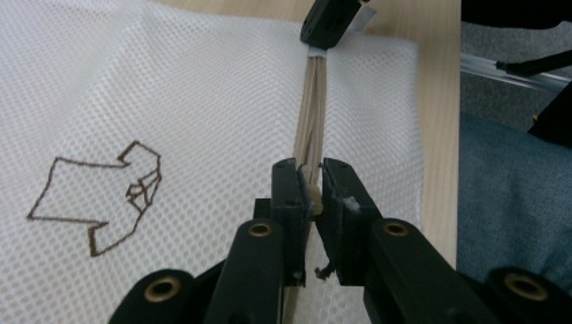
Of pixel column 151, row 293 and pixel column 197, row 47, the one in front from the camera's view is pixel column 151, row 293.
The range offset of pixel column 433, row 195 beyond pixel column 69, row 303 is 3.8 cm.
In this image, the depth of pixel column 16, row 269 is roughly 13.7 cm.
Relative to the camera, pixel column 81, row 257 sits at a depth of 14.2 cm.
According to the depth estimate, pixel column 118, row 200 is 15.6 cm from the camera.
